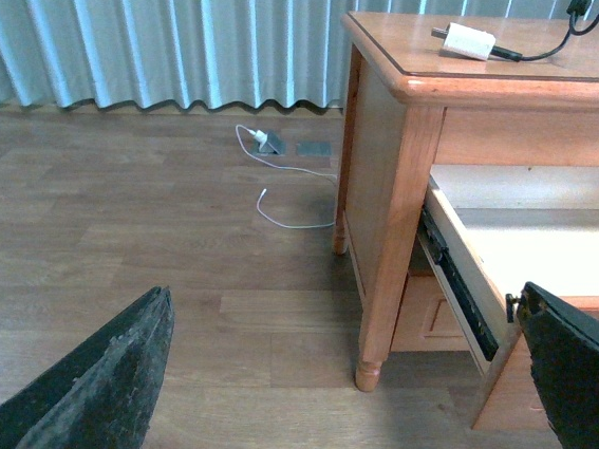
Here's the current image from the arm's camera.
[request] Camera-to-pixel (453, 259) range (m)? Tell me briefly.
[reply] Pixel (453, 259) sits about 0.407 m away.
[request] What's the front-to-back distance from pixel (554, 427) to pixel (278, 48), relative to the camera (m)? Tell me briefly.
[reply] 1.553 m more distance.
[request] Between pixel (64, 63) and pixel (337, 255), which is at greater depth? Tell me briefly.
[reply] Probably pixel (64, 63).
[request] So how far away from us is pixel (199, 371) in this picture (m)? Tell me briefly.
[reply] Around 0.714 m.
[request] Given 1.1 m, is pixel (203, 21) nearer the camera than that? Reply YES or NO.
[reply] NO
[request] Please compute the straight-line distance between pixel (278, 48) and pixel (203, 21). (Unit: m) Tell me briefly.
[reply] My estimate is 0.296 m.
